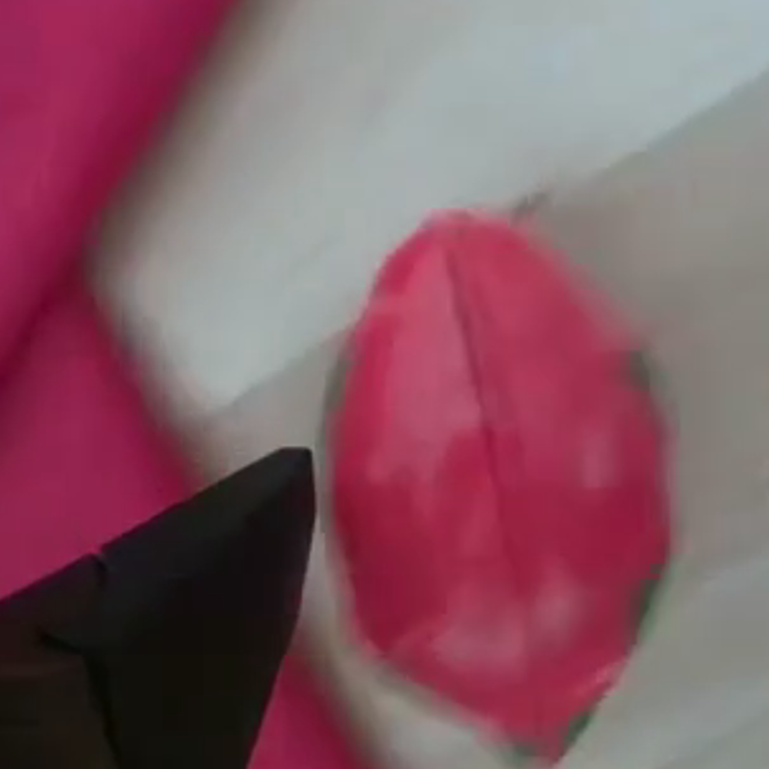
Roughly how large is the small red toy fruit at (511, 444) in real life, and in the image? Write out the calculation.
Actual size ≈ 5.7 cm
Opposite edges: (404, 685), (582, 286)
Size in pixels = √((582 − 404)² + (685 − 286)²) = 437 px
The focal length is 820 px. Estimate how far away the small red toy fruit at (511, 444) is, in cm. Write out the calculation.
Depth = focal length × actual size / size in pixels = 820 × 5.7 / 437 = 10.7 cm
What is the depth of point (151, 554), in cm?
7.4
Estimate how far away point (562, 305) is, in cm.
10.9
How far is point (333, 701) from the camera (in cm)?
14.8
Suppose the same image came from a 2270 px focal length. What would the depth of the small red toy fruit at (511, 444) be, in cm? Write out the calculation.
Depth = focal length × actual size / size in pixels = 2270 × 5.7 / 437 = 29.6 cm
